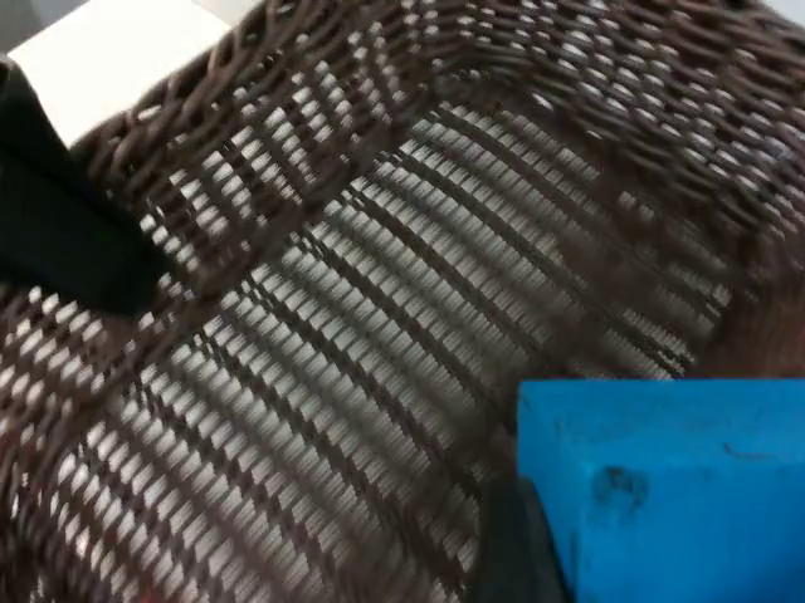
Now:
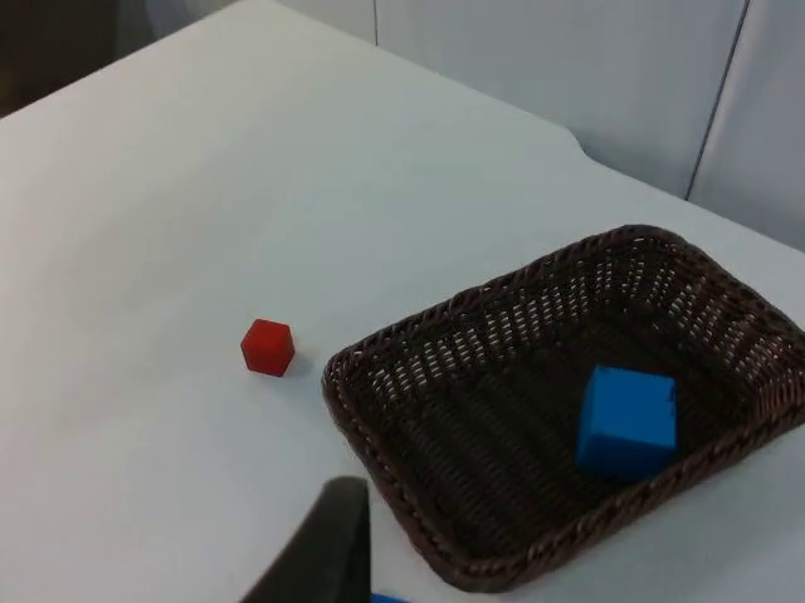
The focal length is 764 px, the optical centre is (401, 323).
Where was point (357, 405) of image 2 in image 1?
out of view
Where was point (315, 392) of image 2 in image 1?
out of view
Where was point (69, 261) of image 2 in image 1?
out of view
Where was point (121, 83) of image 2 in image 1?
out of view
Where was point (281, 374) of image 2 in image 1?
out of view
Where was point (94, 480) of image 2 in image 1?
out of view
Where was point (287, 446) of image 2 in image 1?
out of view
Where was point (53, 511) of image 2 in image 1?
out of view
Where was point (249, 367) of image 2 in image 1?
out of view
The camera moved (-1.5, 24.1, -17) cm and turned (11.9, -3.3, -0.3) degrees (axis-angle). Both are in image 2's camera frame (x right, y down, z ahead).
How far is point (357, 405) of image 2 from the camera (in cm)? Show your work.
Same point in image 1: out of view, so can't triangulate
Estimated depth ≈ 49.8 cm
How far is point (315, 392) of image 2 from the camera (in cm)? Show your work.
Same point in image 1: out of view, so can't triangulate
Estimated depth ≈ 57.1 cm
